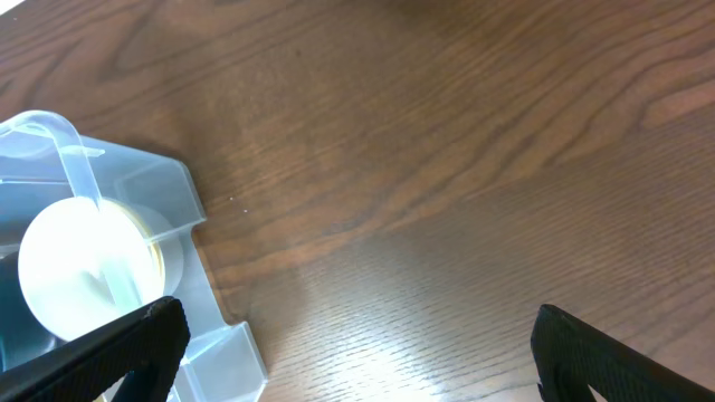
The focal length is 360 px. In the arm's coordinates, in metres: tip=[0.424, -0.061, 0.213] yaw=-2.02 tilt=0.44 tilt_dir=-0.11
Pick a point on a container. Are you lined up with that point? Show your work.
Container: at (115, 172)
Where the gripper would land: (394, 235)
Error right in the image ≈ -0.206 m
Error up in the image ≈ 0.050 m
Image right, in the arm's axes = (cos(yaw), sin(yaw)) = (cos(-2.02), sin(-2.02)) = (-0.434, -0.901)
Image up, in the arm's axes = (-sin(yaw), cos(yaw)) = (0.901, -0.434)
Move = error right × image right + error up × image up = -0.206 × (-0.434, -0.901) + 0.050 × (0.901, -0.434) = (0.134, 0.164) m
Goal = tip + move = (0.424, -0.061) + (0.134, 0.164) = (0.558, 0.103) m
Distance to move = √(0.134² + 0.164²) = 0.212 m
Lined up (within 0.02 m)? 0.212 ≥ 0.02, so no
